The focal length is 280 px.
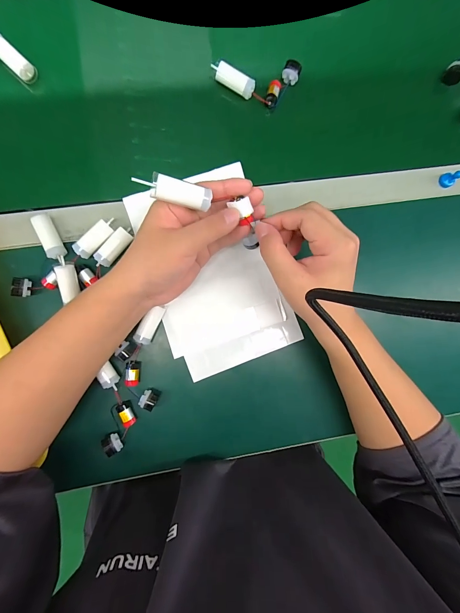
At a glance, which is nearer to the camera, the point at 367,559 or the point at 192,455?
the point at 367,559

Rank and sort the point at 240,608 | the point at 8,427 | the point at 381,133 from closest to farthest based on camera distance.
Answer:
the point at 240,608, the point at 8,427, the point at 381,133

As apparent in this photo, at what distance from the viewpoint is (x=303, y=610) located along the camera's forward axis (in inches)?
7.68

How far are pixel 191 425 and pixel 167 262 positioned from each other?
0.220 meters

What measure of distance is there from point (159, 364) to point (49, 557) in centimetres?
19.3

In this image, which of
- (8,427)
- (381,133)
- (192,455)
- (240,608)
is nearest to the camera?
(240,608)

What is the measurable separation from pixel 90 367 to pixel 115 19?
427 mm

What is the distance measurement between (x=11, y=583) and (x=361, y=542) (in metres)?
0.278

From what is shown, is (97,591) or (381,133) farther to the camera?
(381,133)

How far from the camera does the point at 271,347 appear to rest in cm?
35.5

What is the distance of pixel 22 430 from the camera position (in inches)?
9.15

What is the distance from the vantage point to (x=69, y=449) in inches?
12.40

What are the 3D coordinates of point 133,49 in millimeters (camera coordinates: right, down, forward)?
(-123, -328, 354)

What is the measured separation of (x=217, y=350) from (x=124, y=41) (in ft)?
1.339

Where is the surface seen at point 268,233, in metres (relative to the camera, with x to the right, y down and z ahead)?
(0.036, -0.068, 0.258)

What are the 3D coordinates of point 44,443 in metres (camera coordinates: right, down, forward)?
(-0.184, 0.136, 0.276)

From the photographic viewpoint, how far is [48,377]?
0.233 m

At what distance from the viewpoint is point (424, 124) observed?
42.6cm

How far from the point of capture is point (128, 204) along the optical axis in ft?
1.097

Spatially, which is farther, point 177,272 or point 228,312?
point 228,312

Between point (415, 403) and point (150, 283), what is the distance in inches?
11.93

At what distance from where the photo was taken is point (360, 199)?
38.4 centimetres

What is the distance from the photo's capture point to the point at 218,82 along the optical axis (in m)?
0.355
